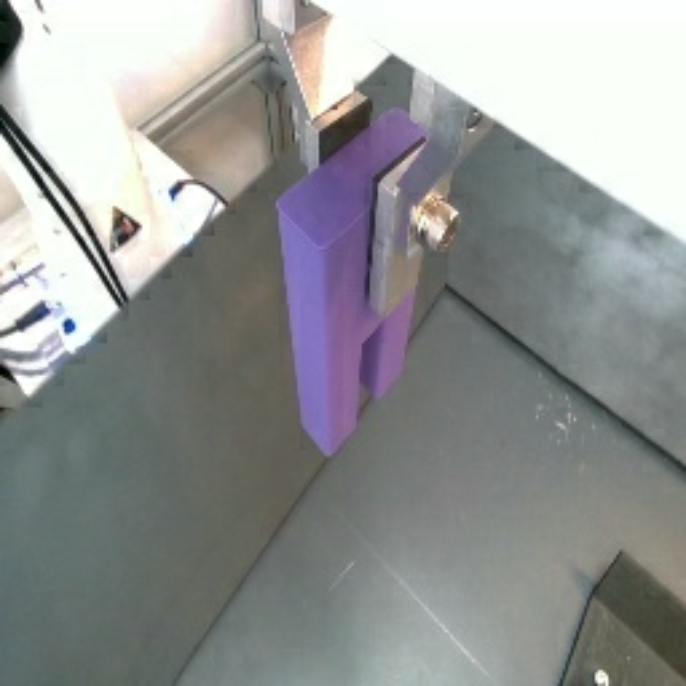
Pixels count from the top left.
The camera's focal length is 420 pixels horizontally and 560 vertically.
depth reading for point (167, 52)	741 millimeters
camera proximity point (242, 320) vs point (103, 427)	point (103, 427)
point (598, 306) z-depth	447 millimeters
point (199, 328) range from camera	353 millimeters
